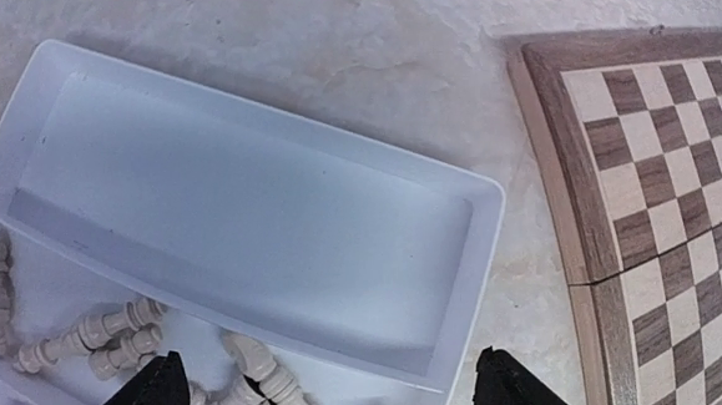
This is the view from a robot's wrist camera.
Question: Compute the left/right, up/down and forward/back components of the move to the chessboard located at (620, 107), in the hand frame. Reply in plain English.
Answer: 18.3 cm right, 1.6 cm up and 15.8 cm forward, relative to the hand.

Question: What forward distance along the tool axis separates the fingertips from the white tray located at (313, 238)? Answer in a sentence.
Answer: It's 12.2 cm.

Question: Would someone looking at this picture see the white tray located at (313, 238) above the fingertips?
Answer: Yes.

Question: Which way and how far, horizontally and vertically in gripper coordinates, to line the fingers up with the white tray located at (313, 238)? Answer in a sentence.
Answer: The sideways and vertical offset from the gripper's axis to the white tray located at (313, 238) is 0.6 cm left and 4.7 cm down.

